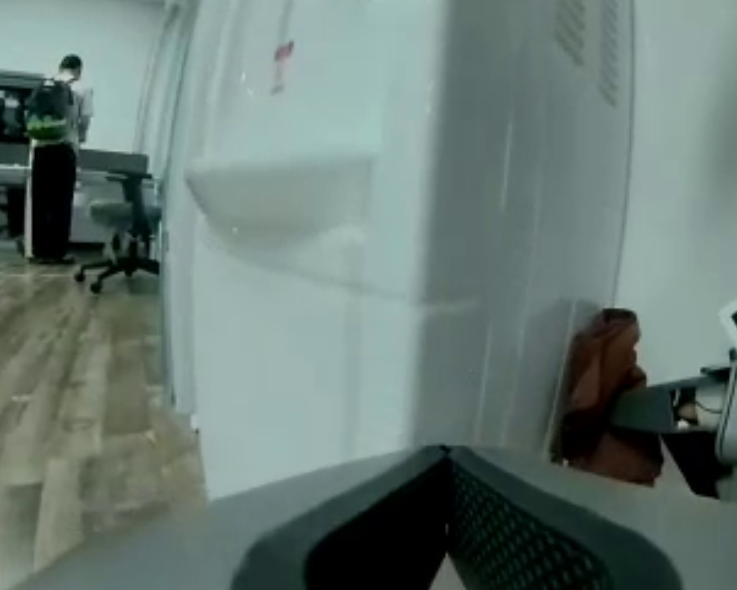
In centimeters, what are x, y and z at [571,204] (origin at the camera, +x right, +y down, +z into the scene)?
(12.5, -5.7, 20.3)

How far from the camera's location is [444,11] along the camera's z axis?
0.376 feet

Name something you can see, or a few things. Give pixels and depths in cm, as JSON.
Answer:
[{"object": "dispenser", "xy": [422, 64], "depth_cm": 12.2}, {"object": "cloth", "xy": [598, 378], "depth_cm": 21.1}]

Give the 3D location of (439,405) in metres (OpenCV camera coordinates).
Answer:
(0.028, 0.046, 0.148)

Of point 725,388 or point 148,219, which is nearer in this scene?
point 725,388

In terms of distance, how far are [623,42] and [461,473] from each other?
1.223 ft

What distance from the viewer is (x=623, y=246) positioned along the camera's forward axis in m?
0.291

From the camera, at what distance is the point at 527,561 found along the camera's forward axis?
0.222 feet

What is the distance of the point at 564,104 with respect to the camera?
0.594ft

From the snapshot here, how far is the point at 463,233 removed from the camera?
0.140 metres

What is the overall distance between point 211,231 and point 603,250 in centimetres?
32.6

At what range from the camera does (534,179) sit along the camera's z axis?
17.1cm

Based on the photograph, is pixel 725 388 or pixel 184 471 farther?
pixel 184 471

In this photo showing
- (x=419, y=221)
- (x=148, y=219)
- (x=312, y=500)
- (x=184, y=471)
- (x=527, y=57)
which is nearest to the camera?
(x=312, y=500)

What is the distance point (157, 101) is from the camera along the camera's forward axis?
11.259ft

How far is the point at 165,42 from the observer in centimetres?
328.7

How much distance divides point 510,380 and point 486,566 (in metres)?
0.113

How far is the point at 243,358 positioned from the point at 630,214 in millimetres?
352
